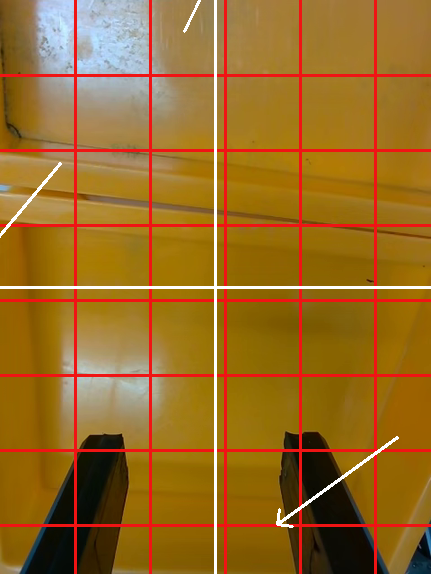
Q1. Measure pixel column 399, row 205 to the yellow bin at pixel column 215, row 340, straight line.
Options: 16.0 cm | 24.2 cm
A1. 16.0 cm

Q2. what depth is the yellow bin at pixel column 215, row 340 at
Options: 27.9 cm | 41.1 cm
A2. 27.9 cm

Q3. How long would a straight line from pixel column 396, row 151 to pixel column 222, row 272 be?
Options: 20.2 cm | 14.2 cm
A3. 14.2 cm

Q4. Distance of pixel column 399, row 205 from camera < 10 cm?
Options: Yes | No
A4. No

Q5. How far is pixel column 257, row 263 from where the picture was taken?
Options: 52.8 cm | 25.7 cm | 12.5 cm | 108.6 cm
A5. 25.7 cm

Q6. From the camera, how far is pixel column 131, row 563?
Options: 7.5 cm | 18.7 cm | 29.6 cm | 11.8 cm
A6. 29.6 cm

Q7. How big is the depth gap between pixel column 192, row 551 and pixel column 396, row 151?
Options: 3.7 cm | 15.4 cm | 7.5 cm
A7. 7.5 cm

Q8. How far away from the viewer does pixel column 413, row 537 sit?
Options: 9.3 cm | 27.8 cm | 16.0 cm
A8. 27.8 cm

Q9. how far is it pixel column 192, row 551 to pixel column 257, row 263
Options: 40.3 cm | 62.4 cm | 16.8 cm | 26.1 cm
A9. 26.1 cm

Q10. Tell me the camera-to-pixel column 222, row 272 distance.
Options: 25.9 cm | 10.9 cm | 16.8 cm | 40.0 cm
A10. 25.9 cm

